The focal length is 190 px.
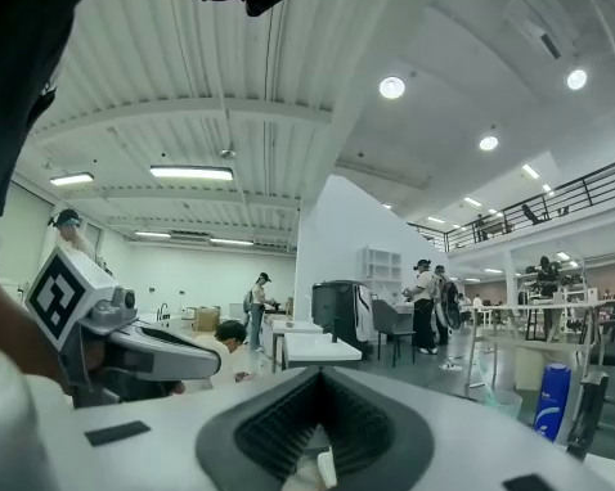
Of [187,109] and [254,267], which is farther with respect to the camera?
[254,267]

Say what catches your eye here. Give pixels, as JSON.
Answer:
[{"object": "bottle", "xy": [552, 404]}]

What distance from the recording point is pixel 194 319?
4407 mm

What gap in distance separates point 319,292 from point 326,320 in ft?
1.279

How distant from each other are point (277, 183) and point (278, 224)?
59.40 inches

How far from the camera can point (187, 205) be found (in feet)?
11.967

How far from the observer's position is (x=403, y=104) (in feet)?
12.089

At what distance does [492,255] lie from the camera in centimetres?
395.6

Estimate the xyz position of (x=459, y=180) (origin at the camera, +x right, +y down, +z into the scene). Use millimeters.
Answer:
(4969, -2292, 5245)

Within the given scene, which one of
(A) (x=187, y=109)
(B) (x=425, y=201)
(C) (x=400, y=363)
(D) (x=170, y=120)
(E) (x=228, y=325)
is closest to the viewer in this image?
(E) (x=228, y=325)

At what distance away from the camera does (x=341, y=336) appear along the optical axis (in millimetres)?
2147

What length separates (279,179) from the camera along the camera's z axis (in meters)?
2.826

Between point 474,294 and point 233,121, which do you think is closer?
point 233,121

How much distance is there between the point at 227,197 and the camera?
3.168 meters

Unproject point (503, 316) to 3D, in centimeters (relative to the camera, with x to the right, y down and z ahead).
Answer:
(561.5, 192.5, 373.9)

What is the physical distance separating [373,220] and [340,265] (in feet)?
4.062

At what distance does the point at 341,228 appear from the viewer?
342.9 centimetres

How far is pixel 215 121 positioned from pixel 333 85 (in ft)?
4.073
